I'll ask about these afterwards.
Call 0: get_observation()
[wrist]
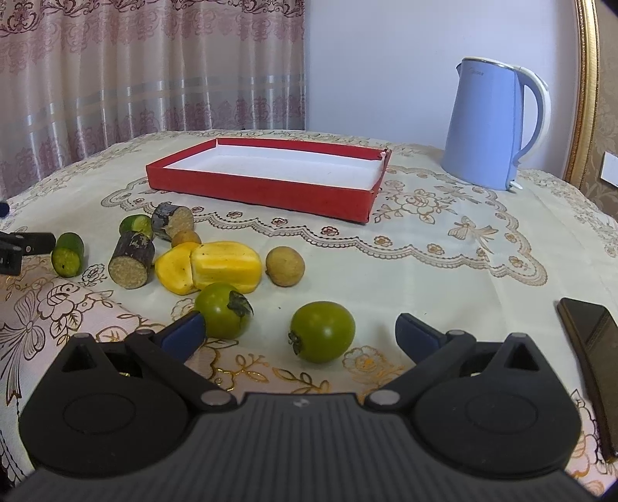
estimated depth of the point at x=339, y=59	113.8 cm.
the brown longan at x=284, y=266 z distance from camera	19.9 cm.
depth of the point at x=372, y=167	43.0 cm.
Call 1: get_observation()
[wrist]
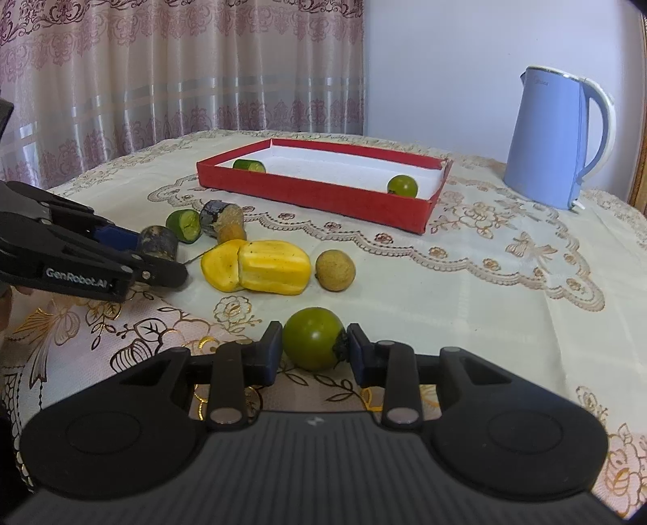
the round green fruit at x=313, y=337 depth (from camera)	12.6 cm.
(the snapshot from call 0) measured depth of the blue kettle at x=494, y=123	37.2 cm.
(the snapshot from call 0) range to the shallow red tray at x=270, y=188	30.0 cm.
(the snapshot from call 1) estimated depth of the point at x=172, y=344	15.0 cm.
